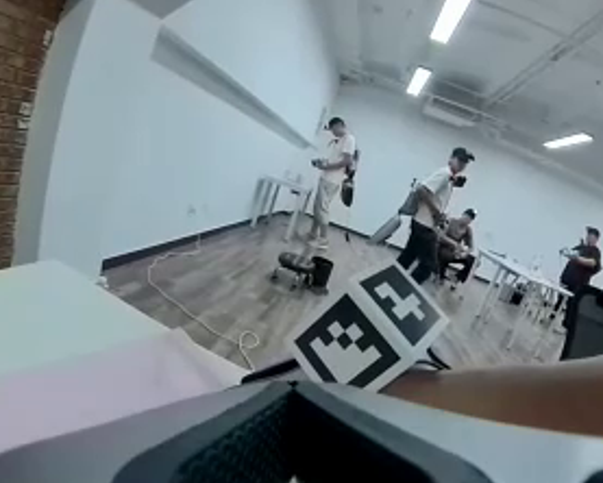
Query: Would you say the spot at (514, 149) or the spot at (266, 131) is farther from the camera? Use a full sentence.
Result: Of the spot at (514, 149) and the spot at (266, 131), the one with the larger depth is the spot at (514, 149).
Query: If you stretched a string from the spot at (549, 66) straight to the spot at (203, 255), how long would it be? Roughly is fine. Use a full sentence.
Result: As the crow flies, the spot at (549, 66) to the spot at (203, 255) is 15 feet.
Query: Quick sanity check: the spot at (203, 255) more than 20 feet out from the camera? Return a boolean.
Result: False
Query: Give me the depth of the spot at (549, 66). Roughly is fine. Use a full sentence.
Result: From the viewpoint of this photo, the spot at (549, 66) is 10 feet away.
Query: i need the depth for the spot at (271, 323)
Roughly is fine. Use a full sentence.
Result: From where the picture was taken, the spot at (271, 323) is about 7 feet away.
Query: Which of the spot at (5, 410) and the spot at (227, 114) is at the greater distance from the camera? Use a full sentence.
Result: In terms of distance to the camera, between the spot at (5, 410) and the spot at (227, 114) the larger belongs to the spot at (227, 114).
